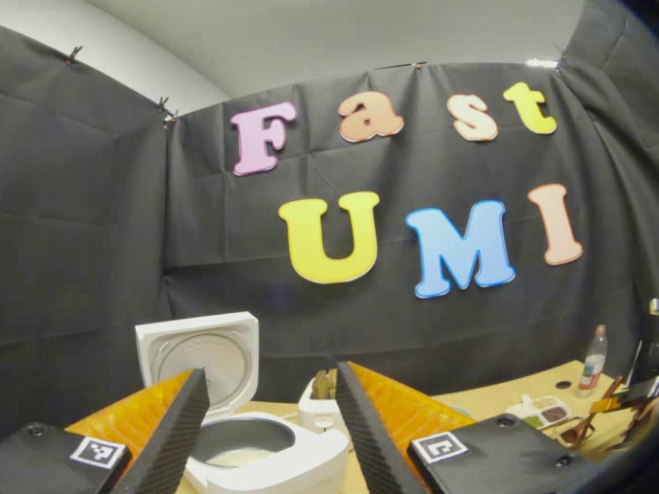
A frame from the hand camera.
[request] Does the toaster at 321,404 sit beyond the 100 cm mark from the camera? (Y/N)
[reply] N
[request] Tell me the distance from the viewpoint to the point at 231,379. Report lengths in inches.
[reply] 23.3 in from the camera.
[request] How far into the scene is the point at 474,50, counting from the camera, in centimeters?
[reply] Somewhere near 206.7 cm.
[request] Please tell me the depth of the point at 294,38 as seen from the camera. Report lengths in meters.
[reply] The camera is 2.197 m from the point at 294,38.
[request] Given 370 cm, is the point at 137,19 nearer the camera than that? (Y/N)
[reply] Y
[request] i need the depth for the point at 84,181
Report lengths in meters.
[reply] About 0.807 m from the camera.
